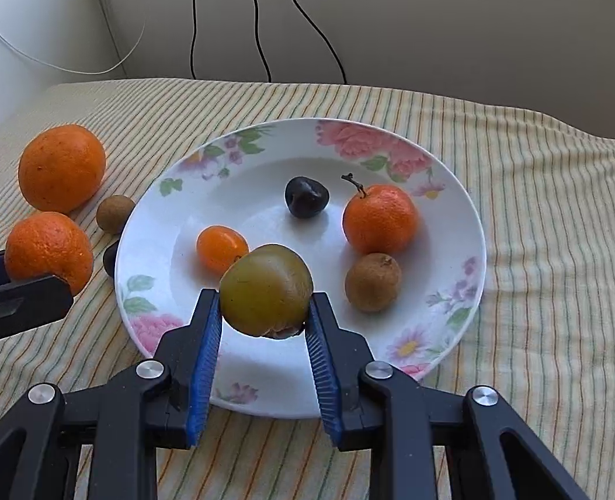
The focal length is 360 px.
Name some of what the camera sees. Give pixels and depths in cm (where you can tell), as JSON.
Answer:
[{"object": "green-brown plum", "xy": [266, 290], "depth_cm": 10.9}, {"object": "stem", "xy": [350, 179]}, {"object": "brown longan", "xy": [374, 281], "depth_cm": 15.1}, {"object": "small kumquat", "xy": [221, 247], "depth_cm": 17.2}, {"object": "dark cherry", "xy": [305, 198], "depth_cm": 19.1}]

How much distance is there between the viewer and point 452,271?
15.1 cm

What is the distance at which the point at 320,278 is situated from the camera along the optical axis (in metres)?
0.179

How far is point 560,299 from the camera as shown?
16.1cm

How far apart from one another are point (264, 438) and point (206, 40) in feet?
1.634

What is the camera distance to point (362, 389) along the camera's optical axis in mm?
80

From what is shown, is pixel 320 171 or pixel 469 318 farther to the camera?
pixel 320 171

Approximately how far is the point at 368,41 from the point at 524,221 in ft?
1.063

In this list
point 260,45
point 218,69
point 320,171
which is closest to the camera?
point 320,171

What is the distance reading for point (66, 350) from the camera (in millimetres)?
157

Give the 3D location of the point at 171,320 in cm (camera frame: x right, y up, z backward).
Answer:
(-5.9, -3.2, -14.8)

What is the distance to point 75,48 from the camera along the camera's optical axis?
42.7 centimetres

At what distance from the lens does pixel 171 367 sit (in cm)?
7.9

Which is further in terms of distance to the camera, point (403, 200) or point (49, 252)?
point (403, 200)

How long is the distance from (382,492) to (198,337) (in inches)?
2.37

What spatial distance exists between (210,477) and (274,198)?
0.506 ft

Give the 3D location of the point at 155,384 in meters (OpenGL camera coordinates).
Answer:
(-0.033, -0.031, -0.071)

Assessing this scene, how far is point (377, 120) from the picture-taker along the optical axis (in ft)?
0.871
